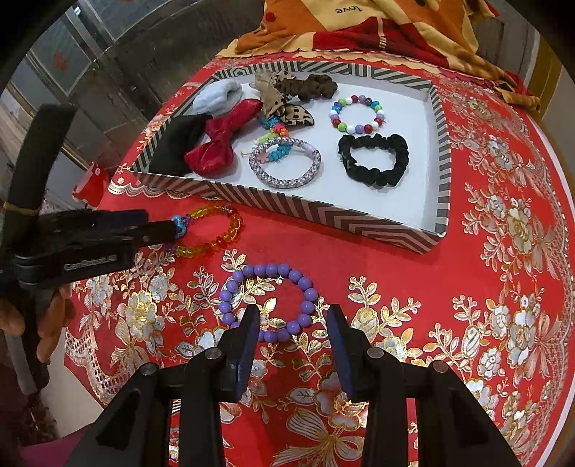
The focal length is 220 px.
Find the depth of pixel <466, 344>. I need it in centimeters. ~11.8 cm.
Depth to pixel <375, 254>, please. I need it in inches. ~6.2 in.
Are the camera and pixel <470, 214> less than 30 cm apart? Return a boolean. True
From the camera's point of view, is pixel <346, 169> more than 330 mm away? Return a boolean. False
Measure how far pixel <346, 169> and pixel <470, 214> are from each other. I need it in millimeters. ~123 mm.
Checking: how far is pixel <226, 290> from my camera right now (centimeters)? ~16.2 cm.
